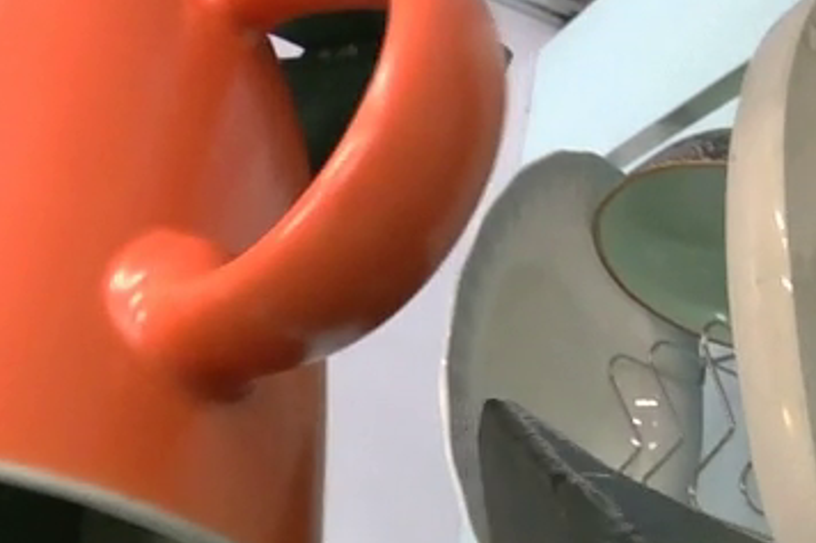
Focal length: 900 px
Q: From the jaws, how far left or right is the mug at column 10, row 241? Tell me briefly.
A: Approximately 1.0 inches left.
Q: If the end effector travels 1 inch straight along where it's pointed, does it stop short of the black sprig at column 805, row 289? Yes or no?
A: yes
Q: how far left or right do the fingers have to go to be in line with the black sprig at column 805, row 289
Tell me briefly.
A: Probably 4.8 inches right.
